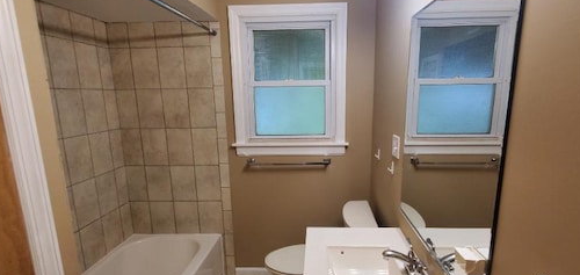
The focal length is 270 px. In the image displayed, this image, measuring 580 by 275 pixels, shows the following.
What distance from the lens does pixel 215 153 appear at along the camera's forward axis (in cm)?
221

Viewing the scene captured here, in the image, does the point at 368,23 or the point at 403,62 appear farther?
the point at 368,23

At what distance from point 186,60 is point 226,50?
1.04 ft

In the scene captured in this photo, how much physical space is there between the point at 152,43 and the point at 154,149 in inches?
31.6

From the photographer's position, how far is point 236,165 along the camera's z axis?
2220 millimetres

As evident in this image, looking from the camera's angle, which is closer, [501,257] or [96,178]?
[501,257]

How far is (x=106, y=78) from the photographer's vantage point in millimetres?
2112

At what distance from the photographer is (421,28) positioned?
3.91 feet

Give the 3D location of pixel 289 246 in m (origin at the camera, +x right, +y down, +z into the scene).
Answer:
(0.00, 0.87, 2.13)

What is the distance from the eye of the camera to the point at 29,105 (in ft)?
2.31

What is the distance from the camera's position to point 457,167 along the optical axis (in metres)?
0.90

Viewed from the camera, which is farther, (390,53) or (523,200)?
(390,53)

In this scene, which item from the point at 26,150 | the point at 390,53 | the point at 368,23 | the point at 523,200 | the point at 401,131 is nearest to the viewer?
the point at 523,200

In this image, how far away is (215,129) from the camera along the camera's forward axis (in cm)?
218

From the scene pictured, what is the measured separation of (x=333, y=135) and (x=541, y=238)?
1.66 meters

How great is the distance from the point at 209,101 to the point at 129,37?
0.74m

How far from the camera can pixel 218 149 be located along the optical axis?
220 cm

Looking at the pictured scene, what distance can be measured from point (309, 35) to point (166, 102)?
3.97 ft

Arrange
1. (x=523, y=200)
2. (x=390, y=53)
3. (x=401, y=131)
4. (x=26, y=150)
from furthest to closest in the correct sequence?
(x=390, y=53) > (x=401, y=131) > (x=26, y=150) > (x=523, y=200)

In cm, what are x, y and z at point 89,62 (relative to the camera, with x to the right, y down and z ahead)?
(-137, -51, 197)

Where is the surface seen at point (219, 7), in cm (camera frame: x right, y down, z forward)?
(-50, -93, 205)

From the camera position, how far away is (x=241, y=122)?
7.06 feet

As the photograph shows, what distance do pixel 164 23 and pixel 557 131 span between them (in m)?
2.28
